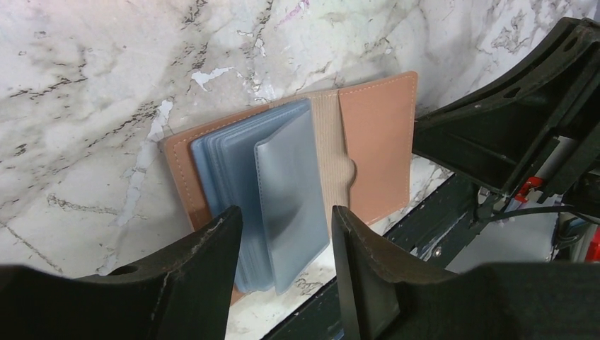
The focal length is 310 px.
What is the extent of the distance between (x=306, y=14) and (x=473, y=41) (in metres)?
0.19

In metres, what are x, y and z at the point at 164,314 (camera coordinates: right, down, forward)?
(-0.029, 0.029, 0.063)

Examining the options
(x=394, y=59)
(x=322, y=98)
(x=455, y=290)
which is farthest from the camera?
(x=394, y=59)

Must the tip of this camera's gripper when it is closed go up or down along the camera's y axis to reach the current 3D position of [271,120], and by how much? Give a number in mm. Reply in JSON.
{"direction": "up", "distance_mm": 45}

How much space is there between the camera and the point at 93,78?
0.12 meters

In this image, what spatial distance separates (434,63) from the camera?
0.25 m

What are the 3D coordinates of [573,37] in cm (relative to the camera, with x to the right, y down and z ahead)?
(14.2, -7.1, 15.9)

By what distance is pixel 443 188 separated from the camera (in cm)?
32.2

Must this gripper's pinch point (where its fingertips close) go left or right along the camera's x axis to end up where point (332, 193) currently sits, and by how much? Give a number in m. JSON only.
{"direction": "right", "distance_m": 0.026}

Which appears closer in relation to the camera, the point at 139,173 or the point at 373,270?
the point at 373,270

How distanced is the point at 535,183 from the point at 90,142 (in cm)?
24.0

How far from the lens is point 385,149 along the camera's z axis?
20.3 cm

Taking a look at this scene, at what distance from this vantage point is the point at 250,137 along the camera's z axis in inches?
5.54

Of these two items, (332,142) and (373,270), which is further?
(332,142)

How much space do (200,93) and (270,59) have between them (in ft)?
0.14

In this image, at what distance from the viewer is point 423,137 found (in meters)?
0.22

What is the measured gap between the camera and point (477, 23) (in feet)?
0.89

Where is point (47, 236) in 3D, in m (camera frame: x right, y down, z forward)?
(-0.102, 0.025, 0.121)

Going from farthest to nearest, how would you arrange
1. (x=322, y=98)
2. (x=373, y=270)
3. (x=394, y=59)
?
1. (x=394, y=59)
2. (x=322, y=98)
3. (x=373, y=270)

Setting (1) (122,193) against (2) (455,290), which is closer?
(2) (455,290)

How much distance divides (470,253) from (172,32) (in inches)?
17.60

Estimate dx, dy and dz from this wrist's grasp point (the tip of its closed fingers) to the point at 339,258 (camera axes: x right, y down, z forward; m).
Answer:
(0.022, 0.016, -0.025)

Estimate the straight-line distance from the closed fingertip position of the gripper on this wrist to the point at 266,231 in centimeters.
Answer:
1.5

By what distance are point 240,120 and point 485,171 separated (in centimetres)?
16.7

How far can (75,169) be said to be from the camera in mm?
121

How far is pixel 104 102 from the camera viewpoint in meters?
0.12

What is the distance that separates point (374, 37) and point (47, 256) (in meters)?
0.21
